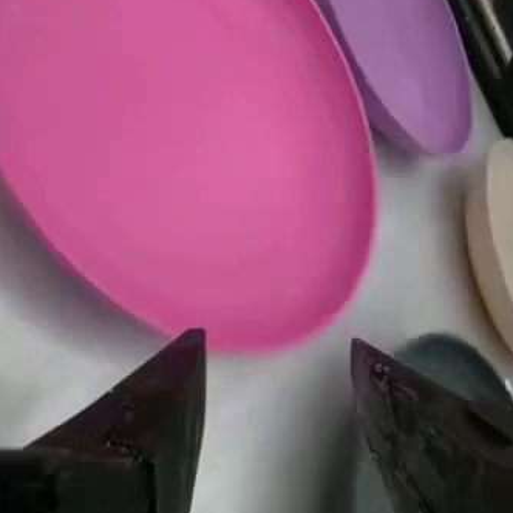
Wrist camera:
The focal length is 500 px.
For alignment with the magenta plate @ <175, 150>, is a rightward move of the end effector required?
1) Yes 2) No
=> 2) No
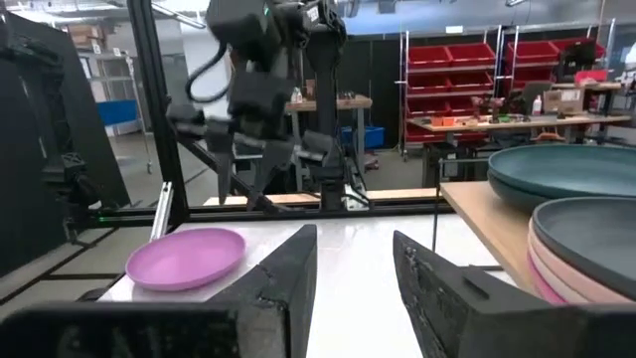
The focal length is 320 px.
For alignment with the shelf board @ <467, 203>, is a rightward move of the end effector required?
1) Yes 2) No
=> 1) Yes
